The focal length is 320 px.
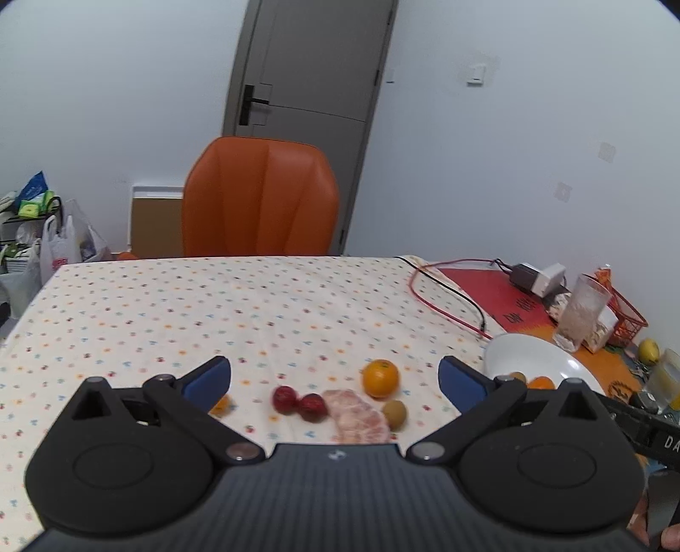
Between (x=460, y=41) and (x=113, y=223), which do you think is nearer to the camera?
(x=460, y=41)

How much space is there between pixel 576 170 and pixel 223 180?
1.096 meters

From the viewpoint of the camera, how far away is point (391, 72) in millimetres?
1580

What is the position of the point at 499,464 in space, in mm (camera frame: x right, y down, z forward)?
(33, 37, 51)

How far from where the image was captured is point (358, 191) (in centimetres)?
203.5

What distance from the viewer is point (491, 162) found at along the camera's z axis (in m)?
1.033

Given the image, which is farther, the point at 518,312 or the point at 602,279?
the point at 602,279

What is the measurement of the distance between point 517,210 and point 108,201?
2.048 m

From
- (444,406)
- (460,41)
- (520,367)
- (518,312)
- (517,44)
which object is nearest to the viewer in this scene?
(444,406)

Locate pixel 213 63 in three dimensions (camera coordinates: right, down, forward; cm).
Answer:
(-67.3, -121.1, 132.6)

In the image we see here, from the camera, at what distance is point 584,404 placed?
70 millimetres

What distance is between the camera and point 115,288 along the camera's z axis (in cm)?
37.1

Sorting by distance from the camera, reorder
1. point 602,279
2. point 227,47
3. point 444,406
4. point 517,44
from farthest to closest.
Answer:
point 227,47 > point 517,44 > point 602,279 > point 444,406

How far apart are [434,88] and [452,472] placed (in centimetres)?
162.9

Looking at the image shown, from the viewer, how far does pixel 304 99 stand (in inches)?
63.89

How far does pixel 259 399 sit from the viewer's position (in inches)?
10.99

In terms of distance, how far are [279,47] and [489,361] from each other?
6.043ft

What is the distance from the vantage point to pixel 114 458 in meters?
0.047

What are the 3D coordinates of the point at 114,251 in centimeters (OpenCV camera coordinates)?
(-137.8, -20.2, 160.8)

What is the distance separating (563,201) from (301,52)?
5.125 feet

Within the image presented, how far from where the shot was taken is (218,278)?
451 millimetres

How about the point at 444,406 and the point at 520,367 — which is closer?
the point at 444,406
